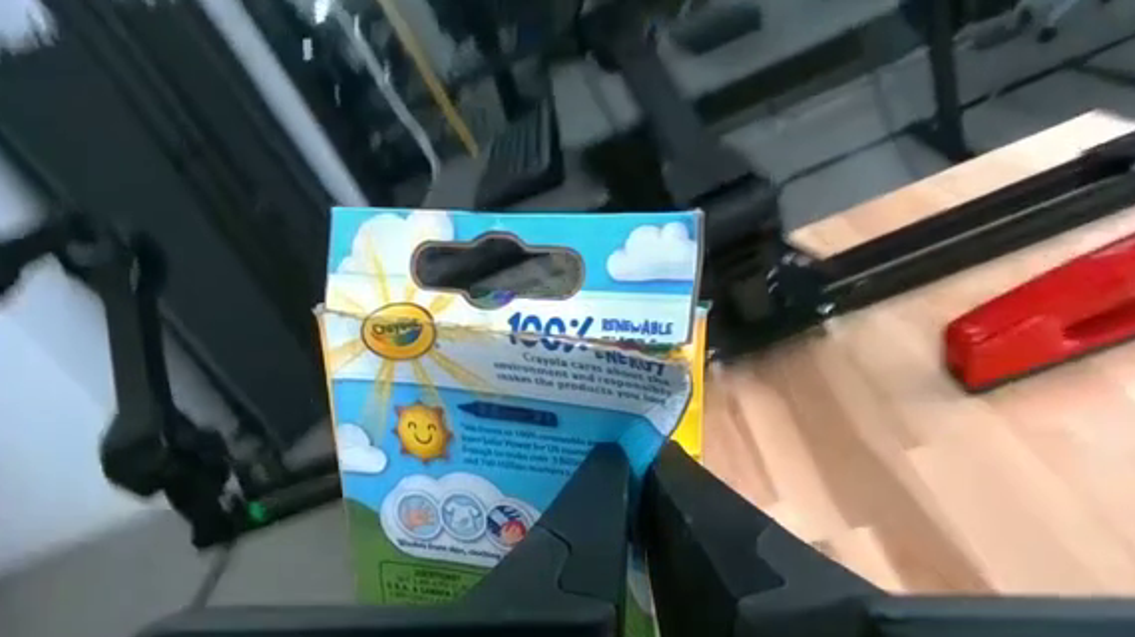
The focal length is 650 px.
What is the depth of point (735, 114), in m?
0.849
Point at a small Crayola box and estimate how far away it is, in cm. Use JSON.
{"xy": [492, 315], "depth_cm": 11.0}
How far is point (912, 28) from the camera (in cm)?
306.5
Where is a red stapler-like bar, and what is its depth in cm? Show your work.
Location: (1126, 289)
Edges: (1063, 265), (1097, 350)
Size in pixels = sqrt((1097 - 1063)^2 + (350 - 265)^2) = 92 px
Real size: about 6.0 cm
Distance = focal length * real size / size in pixels = 650 * 6.0 / 92 = 42.4 cm
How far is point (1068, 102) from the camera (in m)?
2.355
